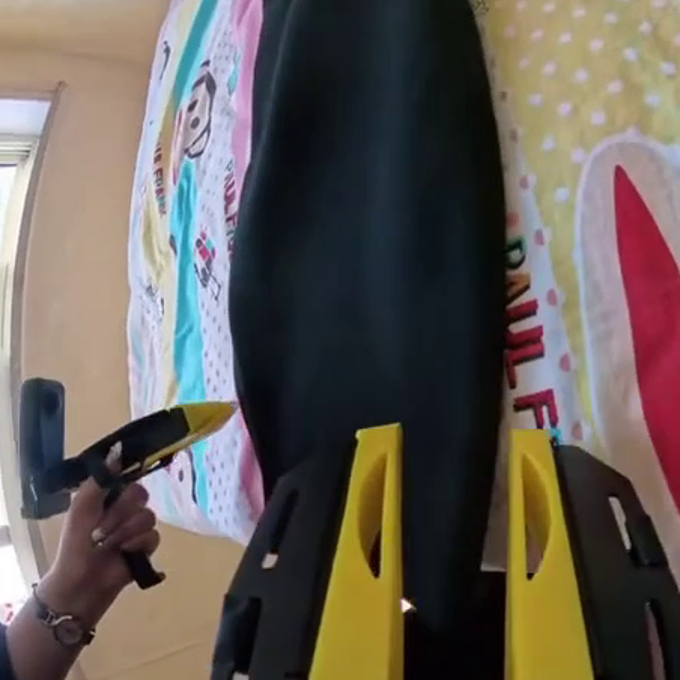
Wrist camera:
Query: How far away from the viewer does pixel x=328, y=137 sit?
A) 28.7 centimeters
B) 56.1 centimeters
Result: A
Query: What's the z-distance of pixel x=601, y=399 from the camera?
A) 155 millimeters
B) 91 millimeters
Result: A
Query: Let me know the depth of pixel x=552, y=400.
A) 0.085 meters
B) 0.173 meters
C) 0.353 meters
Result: B
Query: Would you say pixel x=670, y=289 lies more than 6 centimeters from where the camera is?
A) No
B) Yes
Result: B
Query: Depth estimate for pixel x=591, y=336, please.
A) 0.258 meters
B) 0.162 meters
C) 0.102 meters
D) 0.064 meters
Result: B
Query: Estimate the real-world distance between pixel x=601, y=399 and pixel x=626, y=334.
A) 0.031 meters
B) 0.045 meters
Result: A
